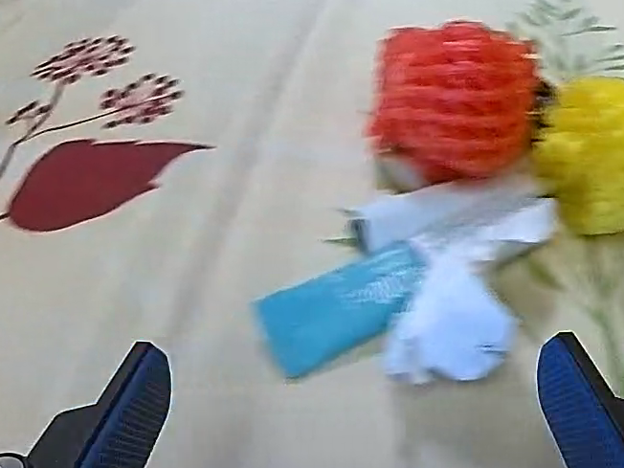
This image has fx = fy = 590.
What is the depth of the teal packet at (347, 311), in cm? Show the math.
True size: about 2.3 cm
Edges: (329, 270), (362, 345)
Size in pixels = sqrt((362 - 329)^2 + (345 - 270)^2) = 82 px
Depth = focal length * true size / size in pixels = 590 * 2.3 / 82 = 16.5 cm
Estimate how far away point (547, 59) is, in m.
0.280
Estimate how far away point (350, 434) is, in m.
0.144
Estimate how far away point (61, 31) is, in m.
0.329
